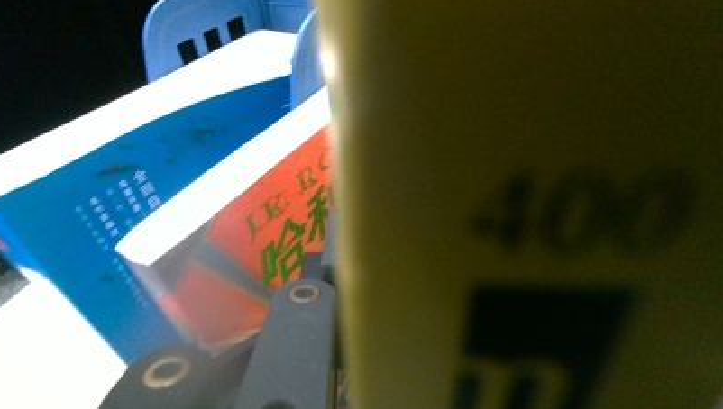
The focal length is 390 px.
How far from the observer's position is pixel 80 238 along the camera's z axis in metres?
0.145

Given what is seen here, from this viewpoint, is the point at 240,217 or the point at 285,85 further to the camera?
the point at 285,85

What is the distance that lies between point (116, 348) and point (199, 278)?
0.091 metres

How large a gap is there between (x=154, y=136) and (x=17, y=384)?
326 mm

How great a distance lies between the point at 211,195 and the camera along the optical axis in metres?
0.119

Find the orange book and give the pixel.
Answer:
(265, 236)

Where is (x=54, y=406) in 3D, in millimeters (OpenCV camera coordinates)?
(-250, 165, 313)

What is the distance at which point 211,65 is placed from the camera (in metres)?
0.197

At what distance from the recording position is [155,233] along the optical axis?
0.354 feet

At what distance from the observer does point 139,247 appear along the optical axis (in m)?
0.104

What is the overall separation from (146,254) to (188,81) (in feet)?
0.365

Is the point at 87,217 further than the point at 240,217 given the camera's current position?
Yes

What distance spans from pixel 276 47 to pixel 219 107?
0.059 m

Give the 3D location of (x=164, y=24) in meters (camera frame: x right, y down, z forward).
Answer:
(-0.094, -0.086, 0.185)

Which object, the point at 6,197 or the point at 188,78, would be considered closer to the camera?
the point at 6,197

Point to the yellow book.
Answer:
[536, 209]

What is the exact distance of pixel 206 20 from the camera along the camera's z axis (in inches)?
8.14

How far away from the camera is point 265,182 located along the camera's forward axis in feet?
0.421

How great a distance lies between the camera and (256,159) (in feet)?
0.430
